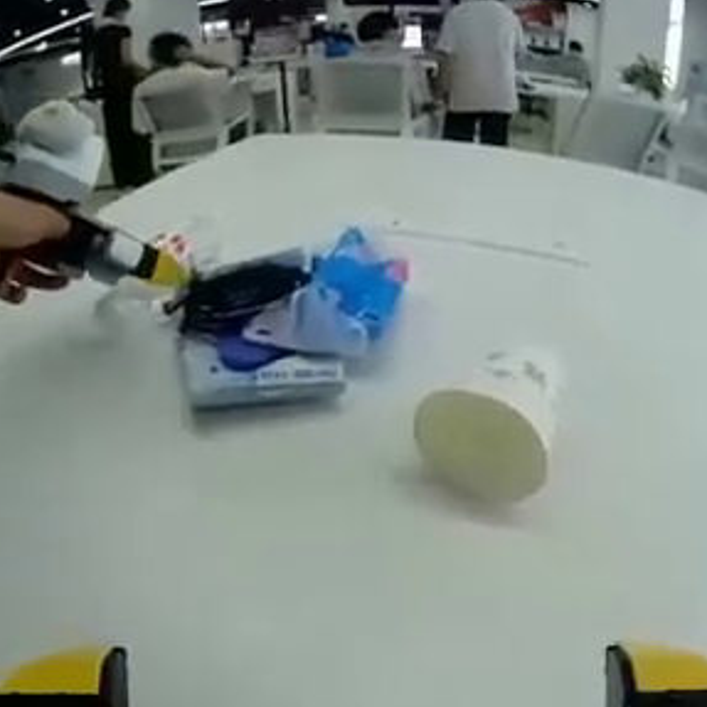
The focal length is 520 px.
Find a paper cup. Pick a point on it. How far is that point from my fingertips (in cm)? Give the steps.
Where the fingertips would meet: at (406, 641), depth ≈ 12.8 cm
Paper cup: at (484, 432), depth ≈ 26.0 cm
Forward = object depth - fingertip depth = 26.0 - 12.8 = 13.2 cm
Right of the fingertips ≈ 5.0 cm
Down from the fingertips ≈ -5.4 cm
Straight-line distance = √(forward² + right² + down²) = √(13.2² + 5.0² + (-5.4)²) = 15.1 cm
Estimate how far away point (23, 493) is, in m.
0.286
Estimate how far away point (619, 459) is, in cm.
30.1
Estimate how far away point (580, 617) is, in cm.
22.3
